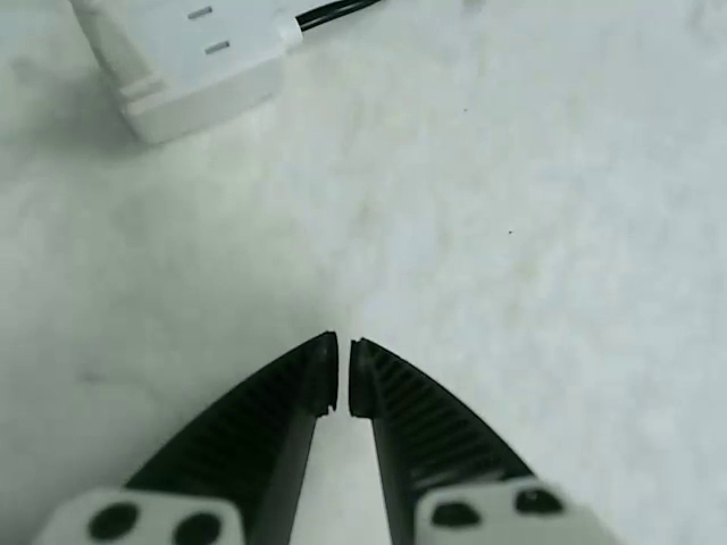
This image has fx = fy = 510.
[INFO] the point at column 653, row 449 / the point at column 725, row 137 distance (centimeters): 9.9
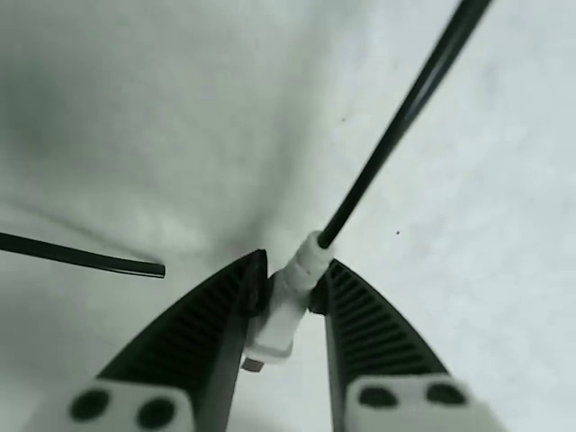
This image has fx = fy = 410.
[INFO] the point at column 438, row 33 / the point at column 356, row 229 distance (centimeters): 5.9
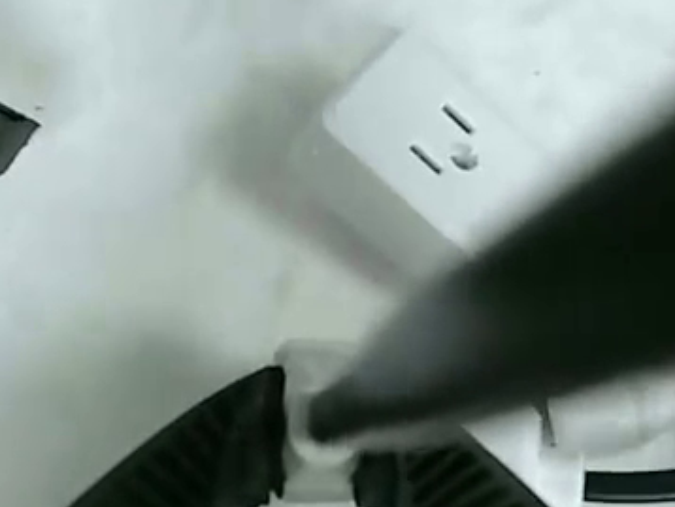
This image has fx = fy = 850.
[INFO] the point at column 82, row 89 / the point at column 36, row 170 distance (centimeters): 2.0
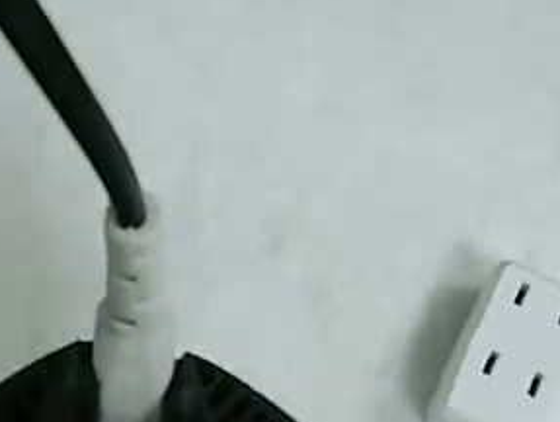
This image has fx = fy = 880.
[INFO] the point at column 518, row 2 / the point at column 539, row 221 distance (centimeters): 8.7
